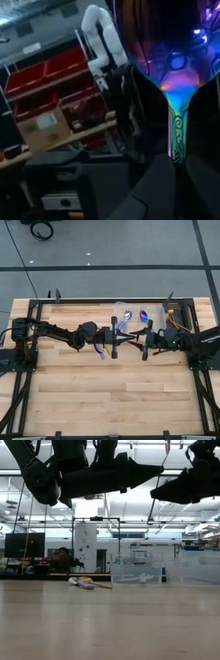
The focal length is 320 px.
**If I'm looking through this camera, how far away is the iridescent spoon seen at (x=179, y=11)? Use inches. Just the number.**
3.8

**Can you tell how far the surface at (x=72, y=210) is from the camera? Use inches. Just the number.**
7.1

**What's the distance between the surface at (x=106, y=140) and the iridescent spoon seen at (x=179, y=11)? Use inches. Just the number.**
100.0

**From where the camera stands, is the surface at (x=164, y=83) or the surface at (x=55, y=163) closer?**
surface at (x=164, y=83)

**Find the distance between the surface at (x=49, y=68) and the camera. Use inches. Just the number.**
139.3

